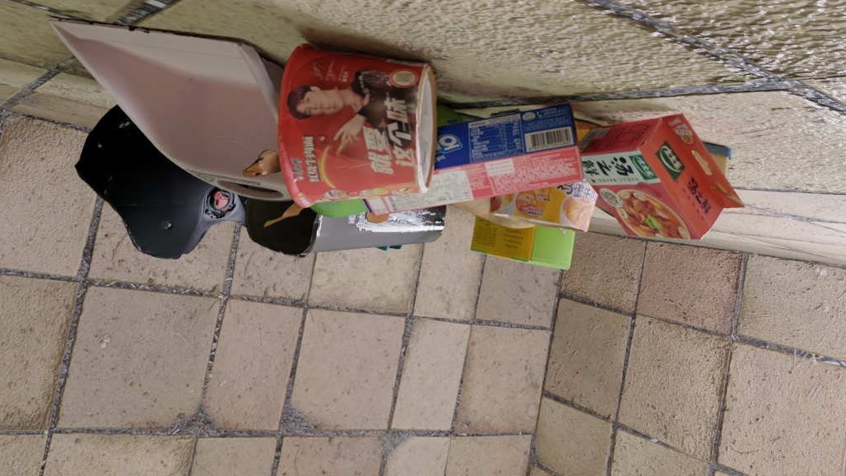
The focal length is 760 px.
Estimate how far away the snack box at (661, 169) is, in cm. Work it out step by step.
Edges: (584, 176), (726, 176)
Actual span ~ 13.3 cm
Span in the image = 726 - 584 = 142 px
Distance from the camera = focal length * actual span / span in the image = 760 * 13.3 / 142 = 71.2 cm
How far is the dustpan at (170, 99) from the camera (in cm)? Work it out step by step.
Edges: (51, 20), (290, 199)
Actual span ~ 31.9 cm
Span in the image = sqrt((290 - 51)**2 + (199 - 20)**2) = 299 px
Distance from the camera = focal length * actual span / span in the image = 760 * 31.9 / 299 = 81.1 cm
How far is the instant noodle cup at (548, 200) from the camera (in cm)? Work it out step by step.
Edges: (574, 121), (574, 229)
Actual span ~ 11.9 cm
Span in the image = 229 - 121 = 108 px
Distance from the camera = focal length * actual span / span in the image = 760 * 11.9 / 108 = 83.7 cm
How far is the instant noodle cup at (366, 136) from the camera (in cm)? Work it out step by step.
Edges: (304, 44), (304, 208)
Actual span ~ 13.7 cm
Span in the image = 208 - 44 = 164 px
Distance from the camera = focal length * actual span / span in the image = 760 * 13.7 / 164 = 63.5 cm
